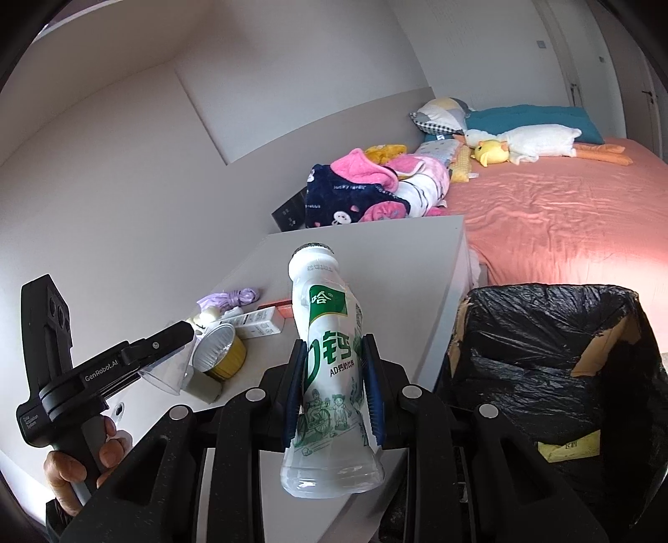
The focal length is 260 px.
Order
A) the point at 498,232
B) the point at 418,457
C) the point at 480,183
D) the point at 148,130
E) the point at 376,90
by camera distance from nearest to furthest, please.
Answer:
1. the point at 418,457
2. the point at 148,130
3. the point at 498,232
4. the point at 480,183
5. the point at 376,90

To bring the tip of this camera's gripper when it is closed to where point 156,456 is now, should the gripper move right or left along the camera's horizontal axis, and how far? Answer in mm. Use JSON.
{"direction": "left", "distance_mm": 52}

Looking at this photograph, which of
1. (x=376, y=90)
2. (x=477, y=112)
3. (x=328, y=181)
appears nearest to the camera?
(x=328, y=181)

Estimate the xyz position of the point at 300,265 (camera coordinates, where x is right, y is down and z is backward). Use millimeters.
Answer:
(-20, -10, -152)

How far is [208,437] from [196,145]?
624 mm

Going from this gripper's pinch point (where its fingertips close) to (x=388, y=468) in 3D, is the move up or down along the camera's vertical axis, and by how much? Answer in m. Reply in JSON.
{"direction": "down", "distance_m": 0.131}

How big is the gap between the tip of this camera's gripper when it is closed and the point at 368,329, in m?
0.148

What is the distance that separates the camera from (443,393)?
0.904 ft

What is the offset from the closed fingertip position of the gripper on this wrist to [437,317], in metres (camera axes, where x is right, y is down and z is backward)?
(0.105, 0.000, -0.118)

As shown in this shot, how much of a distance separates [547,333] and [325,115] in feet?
3.105

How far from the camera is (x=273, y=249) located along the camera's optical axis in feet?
1.848

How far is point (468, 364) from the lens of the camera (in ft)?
1.279

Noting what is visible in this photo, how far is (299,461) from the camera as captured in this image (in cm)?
7.4

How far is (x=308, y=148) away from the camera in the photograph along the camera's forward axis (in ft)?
2.496

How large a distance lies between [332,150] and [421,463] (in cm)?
96.3

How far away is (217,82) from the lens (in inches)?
18.80

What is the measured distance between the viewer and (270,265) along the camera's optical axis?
0.504 metres

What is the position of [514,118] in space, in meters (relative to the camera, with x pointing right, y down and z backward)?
(1.149, -1.035, -1.077)

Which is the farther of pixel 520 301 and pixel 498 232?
pixel 498 232

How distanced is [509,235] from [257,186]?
76.4 cm

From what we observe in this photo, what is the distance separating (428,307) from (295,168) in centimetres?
63.7

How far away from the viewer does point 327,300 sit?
11.3 cm

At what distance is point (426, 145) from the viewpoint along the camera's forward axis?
140.3cm

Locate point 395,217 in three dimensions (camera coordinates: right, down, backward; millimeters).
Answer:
(138, -144, -560)

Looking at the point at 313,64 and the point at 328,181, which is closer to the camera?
the point at 328,181

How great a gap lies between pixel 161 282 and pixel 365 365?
522mm

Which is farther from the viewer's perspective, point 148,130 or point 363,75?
point 363,75
